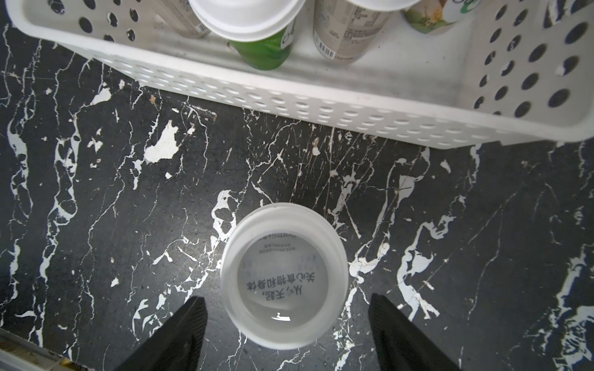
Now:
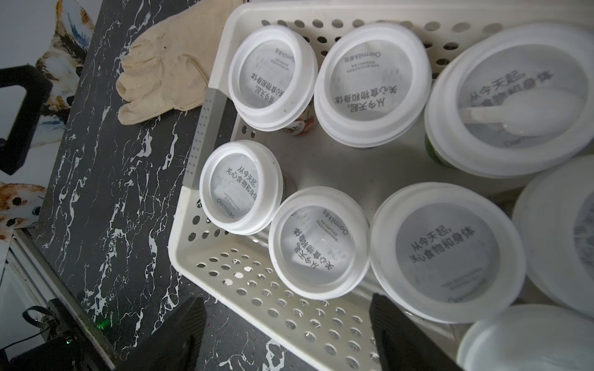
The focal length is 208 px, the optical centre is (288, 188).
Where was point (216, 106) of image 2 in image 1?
out of view
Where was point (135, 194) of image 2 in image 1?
out of view
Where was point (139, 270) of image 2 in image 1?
[1, 188]
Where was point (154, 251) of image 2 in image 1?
[23, 152]
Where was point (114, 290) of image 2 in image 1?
out of view
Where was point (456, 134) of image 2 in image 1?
out of view
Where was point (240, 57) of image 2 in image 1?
out of view
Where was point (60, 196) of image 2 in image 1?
out of view
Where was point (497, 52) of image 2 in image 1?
out of view
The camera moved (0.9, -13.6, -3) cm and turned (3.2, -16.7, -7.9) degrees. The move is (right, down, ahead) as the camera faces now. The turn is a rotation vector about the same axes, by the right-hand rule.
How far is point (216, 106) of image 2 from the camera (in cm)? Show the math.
Same point in image 1: out of view, so can't triangulate
Depth ~ 16.9 cm
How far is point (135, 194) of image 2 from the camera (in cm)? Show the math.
Same point in image 1: out of view, so can't triangulate
Depth ~ 32.4 cm
